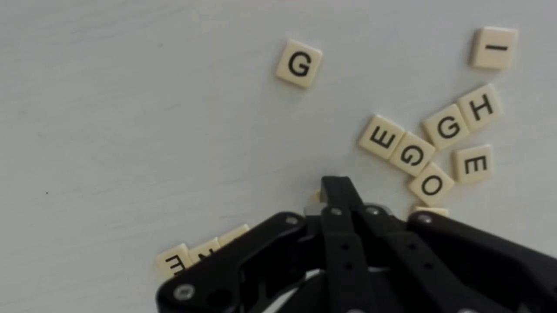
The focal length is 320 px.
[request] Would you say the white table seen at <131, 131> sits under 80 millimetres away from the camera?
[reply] no
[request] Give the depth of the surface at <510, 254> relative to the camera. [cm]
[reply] Close to 10.0 centimetres.
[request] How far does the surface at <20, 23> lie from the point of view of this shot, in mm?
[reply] Estimated at 154 millimetres.
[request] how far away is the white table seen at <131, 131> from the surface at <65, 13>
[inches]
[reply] Roughly 2.5 inches in a straight line.
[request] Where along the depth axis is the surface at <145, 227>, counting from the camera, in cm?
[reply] 18.0 centimetres or so.
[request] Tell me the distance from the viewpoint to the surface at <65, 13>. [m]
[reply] Roughly 0.153 metres.
